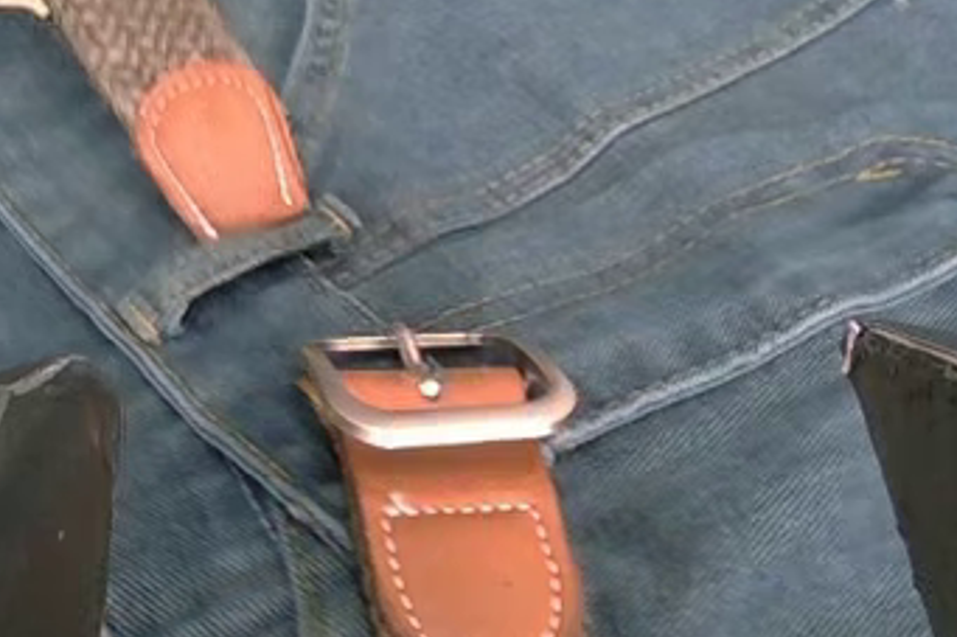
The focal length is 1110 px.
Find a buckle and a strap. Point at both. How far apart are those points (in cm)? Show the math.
Buckle: at (427, 354), depth ≈ 18.8 cm
Strap: at (152, 43), depth ≈ 21.9 cm
Difference across the image ≈ 8.1 cm
Depth difference = 21.9 − 18.8 = 3.1 cm
Distance = √(difference across the image² + depth difference²) = √(8.1² + 3.1²) = 8.7 cm
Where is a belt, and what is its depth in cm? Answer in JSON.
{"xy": [439, 422], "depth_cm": 17.0}
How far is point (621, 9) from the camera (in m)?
0.277
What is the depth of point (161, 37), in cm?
22.0
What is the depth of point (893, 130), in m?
0.233
